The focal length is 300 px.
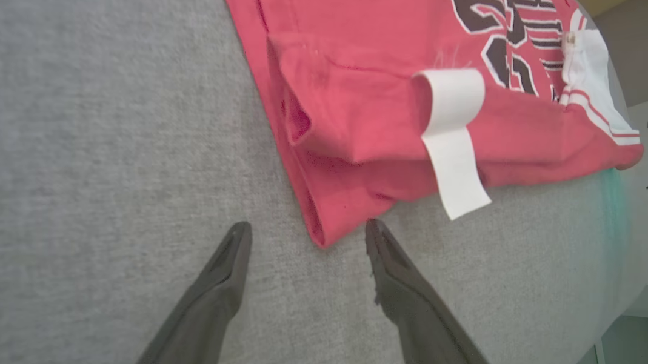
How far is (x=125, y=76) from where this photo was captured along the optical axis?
92 mm

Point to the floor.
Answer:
[647, 348]

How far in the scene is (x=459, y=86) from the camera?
114 millimetres

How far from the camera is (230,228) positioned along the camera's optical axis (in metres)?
0.10

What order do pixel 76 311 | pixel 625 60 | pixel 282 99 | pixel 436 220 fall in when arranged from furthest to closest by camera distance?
pixel 625 60 > pixel 436 220 > pixel 282 99 > pixel 76 311

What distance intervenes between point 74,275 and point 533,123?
0.21 meters

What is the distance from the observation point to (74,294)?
75 mm

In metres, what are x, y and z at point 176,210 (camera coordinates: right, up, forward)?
(-0.048, -0.009, 0.093)

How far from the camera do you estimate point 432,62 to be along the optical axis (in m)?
0.16

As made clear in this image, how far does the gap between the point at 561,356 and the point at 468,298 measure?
0.512 feet

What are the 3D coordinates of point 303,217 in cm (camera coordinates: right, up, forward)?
(-0.8, -1.4, 11.4)

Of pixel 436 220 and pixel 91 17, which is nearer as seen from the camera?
pixel 91 17

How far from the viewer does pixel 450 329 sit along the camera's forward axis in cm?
6.4

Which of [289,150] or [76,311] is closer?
[76,311]

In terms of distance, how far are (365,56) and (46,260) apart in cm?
12.3

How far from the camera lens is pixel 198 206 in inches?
3.79

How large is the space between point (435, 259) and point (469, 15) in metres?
0.15

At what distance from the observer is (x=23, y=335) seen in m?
0.07
